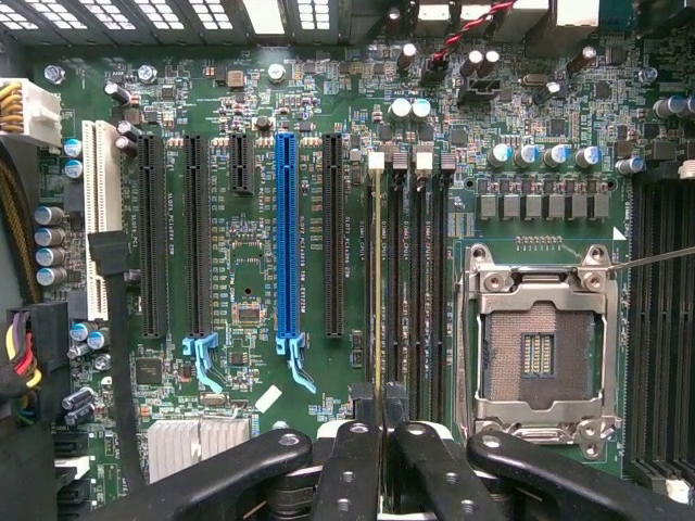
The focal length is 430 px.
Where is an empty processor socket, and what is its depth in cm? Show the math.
Pixel: (539, 352)
Opposite edges: (476, 348), (616, 352)
Size in the image = sqrt((616 - 476)^2 + (352 - 348)^2) = 140 px
True size ≈ 6.7 cm
Distance = focal length * true size / size in the image = 430 * 6.7 / 140 = 20.6 cm
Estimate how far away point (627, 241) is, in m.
0.199
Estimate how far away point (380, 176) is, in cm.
19.3
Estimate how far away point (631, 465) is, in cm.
20.0
